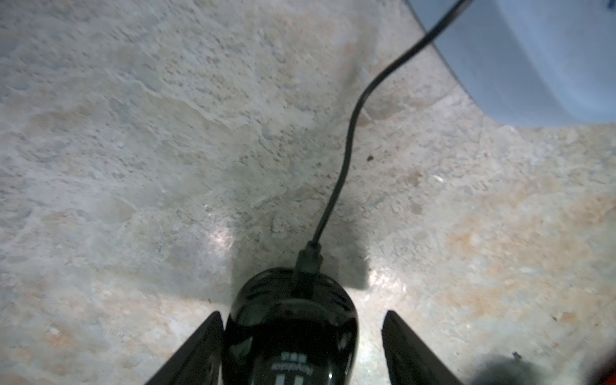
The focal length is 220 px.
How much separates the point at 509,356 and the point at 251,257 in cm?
15.7

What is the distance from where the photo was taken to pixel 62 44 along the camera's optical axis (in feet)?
0.25

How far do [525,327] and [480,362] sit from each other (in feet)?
0.10

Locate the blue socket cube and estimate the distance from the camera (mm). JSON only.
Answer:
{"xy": [533, 56], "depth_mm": 58}

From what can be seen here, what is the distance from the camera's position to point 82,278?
100 millimetres

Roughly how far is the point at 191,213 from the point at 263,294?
0.04 metres

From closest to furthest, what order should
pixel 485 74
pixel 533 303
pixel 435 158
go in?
1. pixel 485 74
2. pixel 435 158
3. pixel 533 303

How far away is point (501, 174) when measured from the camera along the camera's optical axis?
0.311 ft

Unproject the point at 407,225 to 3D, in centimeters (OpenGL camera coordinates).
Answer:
(4.8, -1.2, -9.9)

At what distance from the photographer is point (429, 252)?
10.4 cm

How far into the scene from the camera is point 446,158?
0.09 metres

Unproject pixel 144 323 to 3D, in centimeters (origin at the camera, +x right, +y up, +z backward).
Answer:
(-7.9, -5.9, -10.7)

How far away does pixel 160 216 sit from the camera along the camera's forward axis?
0.09 meters

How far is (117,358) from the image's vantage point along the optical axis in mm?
112

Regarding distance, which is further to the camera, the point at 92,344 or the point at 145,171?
the point at 92,344

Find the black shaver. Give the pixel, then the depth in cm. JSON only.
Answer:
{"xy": [289, 332], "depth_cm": 7.3}

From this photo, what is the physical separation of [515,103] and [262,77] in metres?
0.09

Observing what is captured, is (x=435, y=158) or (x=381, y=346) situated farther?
(x=381, y=346)

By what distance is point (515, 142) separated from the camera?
9.1 cm
